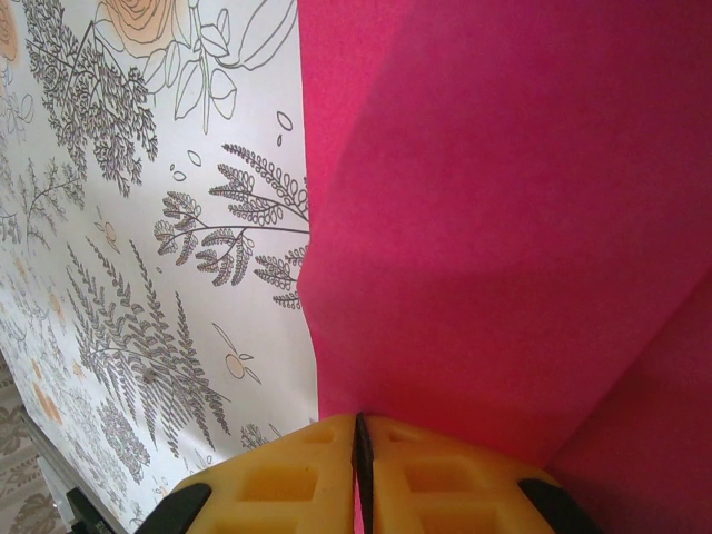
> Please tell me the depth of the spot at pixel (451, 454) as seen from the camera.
about 2.8 inches
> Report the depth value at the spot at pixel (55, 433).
about 16.3 inches
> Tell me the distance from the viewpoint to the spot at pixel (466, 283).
about 2.4 inches
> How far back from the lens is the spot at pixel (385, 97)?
about 2.4 inches
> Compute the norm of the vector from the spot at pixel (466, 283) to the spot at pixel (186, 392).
about 5.0 inches
